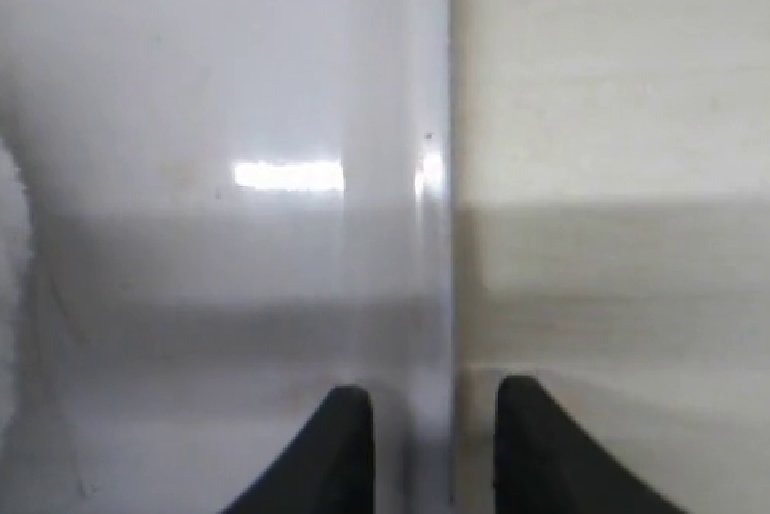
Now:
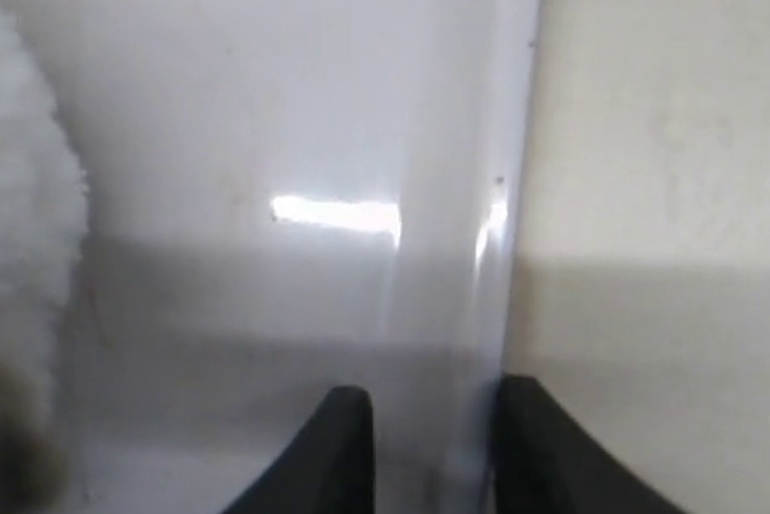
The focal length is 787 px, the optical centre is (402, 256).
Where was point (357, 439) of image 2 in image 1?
on the gripper
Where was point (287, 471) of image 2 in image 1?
on the gripper
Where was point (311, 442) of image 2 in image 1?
on the gripper
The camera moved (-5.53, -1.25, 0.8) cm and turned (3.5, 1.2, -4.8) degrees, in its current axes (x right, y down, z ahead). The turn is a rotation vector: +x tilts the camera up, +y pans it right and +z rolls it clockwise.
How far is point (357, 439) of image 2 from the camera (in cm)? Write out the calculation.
In image 1: it moves with the camera, so can't triangulate
Estimated depth ≈ 10.0 cm
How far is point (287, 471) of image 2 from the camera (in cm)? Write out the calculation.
In image 1: it moves with the camera, so can't triangulate
Estimated depth ≈ 8.9 cm
